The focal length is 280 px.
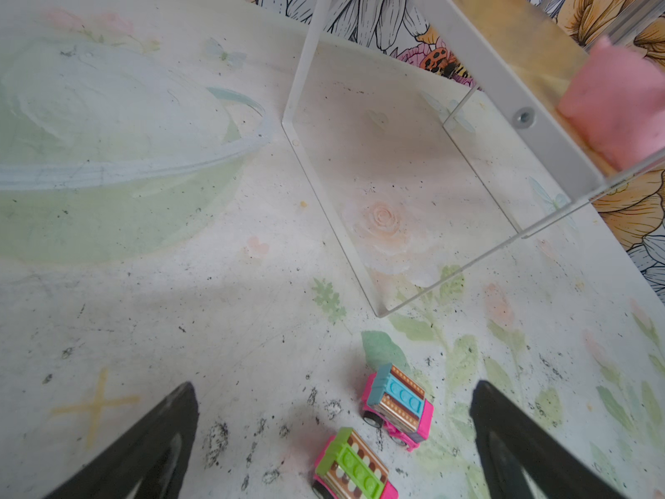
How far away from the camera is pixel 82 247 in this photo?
0.166m

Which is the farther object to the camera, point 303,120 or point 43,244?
point 303,120

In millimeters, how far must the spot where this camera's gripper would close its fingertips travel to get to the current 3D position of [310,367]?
99

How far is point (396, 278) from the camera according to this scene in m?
0.258

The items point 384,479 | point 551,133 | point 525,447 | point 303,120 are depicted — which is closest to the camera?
point 525,447

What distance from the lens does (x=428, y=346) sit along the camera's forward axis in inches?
9.37

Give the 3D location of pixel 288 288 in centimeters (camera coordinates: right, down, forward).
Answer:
(-3.2, 2.6, 20.9)

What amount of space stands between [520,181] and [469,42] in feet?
1.439

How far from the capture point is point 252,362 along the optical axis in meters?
0.177

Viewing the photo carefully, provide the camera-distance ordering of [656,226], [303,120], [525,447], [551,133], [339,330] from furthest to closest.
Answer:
[656,226] > [303,120] > [339,330] > [551,133] > [525,447]

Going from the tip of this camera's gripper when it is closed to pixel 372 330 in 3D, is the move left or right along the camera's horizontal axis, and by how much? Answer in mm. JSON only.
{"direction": "right", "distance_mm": 31}

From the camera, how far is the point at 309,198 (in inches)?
10.07

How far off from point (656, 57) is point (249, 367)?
888 mm

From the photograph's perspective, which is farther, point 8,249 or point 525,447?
point 8,249

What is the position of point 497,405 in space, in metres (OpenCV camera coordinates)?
(0.049, 0.043, 0.084)

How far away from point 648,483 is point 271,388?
0.383m

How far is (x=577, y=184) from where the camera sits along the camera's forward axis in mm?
105

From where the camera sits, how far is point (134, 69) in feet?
0.785

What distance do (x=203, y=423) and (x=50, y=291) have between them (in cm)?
10.4

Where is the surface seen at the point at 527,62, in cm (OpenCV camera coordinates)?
(9.8, -8.8, 13.6)

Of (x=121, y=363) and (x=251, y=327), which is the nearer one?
(x=121, y=363)

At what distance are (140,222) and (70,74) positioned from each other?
13.4 centimetres

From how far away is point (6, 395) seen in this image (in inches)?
5.09

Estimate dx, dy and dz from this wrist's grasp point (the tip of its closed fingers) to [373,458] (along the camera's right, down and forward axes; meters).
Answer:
(0.021, 0.055, 0.054)

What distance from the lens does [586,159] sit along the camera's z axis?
102 millimetres

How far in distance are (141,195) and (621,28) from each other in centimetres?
90.4

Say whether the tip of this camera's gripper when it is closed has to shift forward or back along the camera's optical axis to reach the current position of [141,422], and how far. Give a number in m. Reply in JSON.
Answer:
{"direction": "back", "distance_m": 0.020}
